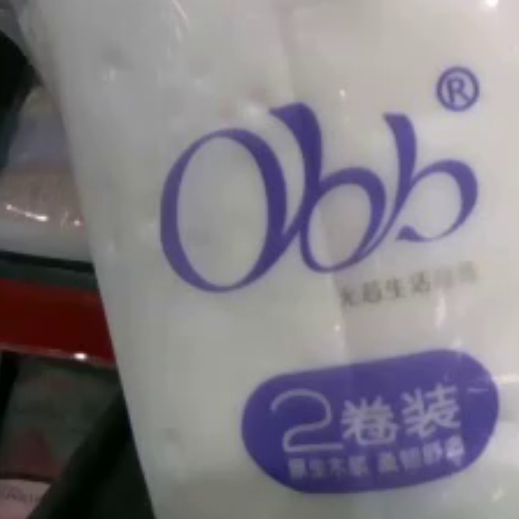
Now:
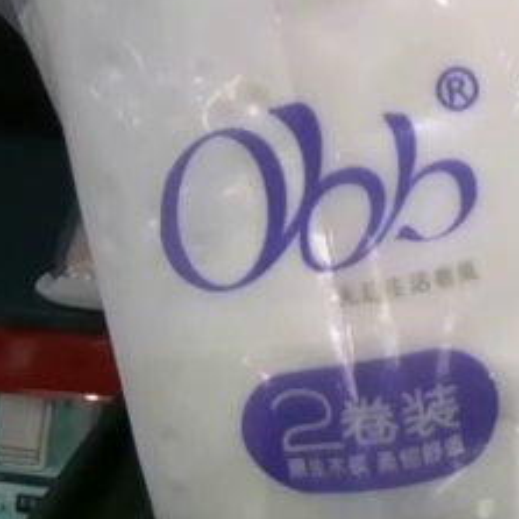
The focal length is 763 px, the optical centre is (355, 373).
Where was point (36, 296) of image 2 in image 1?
out of view
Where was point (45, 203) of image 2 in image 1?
out of view
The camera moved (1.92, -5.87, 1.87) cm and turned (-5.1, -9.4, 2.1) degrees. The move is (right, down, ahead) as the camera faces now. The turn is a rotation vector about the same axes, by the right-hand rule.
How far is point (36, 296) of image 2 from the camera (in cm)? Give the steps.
Same point in image 1: out of view, so can't triangulate
Depth by eye ≈ 38.9 cm
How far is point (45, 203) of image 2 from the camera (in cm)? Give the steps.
Same point in image 1: out of view, so can't triangulate
Depth by eye ≈ 42.7 cm
